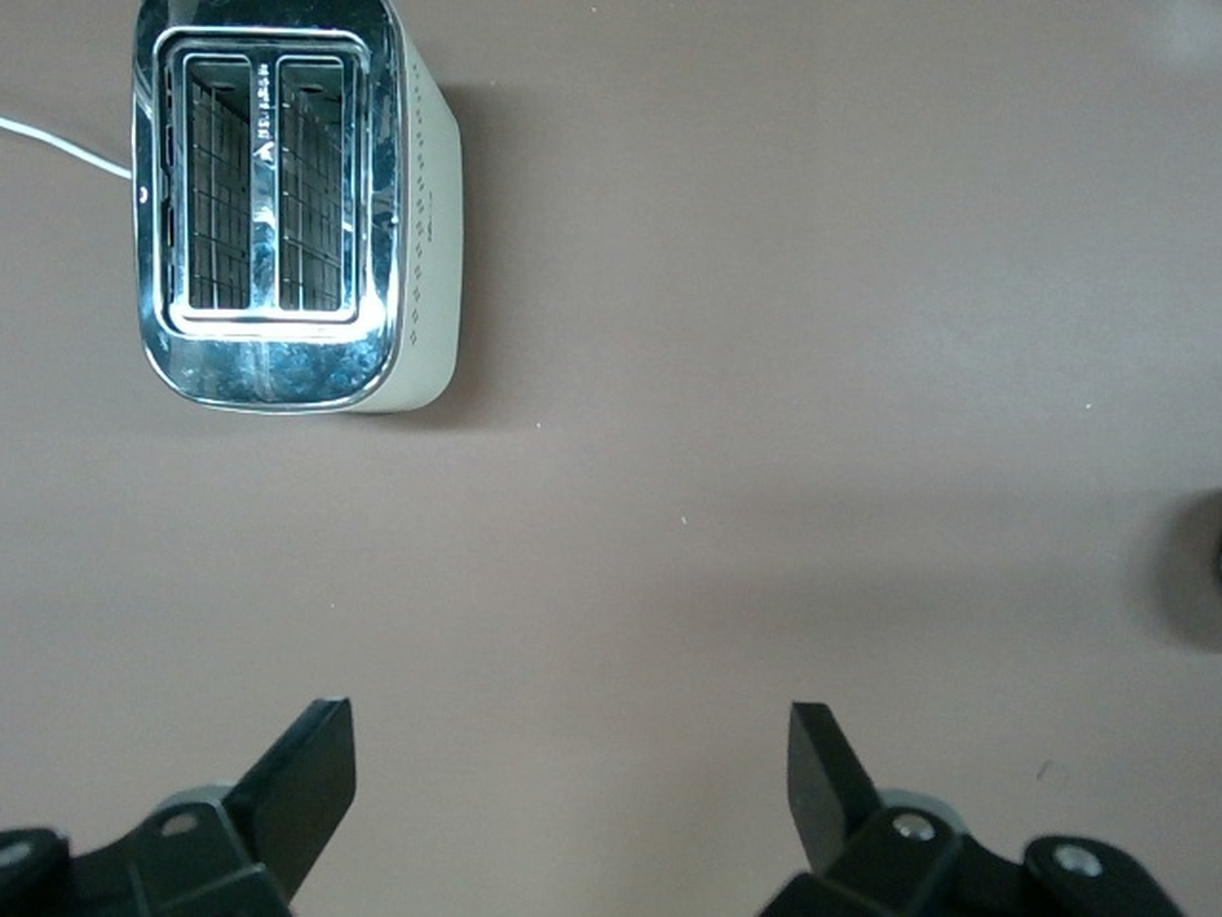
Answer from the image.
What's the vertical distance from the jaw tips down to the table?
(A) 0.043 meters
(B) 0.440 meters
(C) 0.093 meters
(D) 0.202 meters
B
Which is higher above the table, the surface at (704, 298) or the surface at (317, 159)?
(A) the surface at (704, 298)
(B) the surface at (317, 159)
B
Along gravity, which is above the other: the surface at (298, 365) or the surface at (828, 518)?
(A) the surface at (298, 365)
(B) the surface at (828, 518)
A
